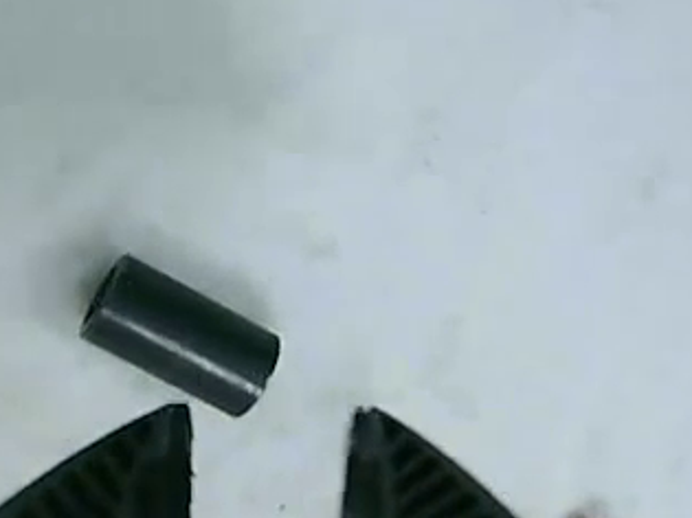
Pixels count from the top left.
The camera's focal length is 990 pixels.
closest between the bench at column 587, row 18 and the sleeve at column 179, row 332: sleeve
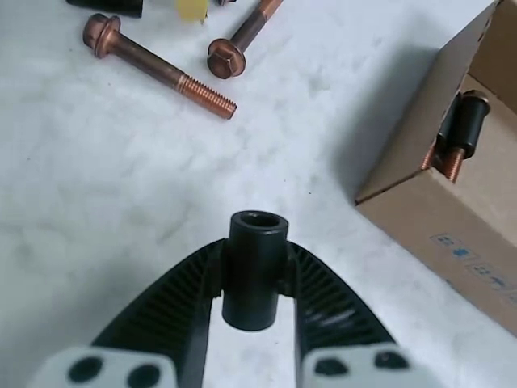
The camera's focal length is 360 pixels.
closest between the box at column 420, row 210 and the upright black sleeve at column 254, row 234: upright black sleeve
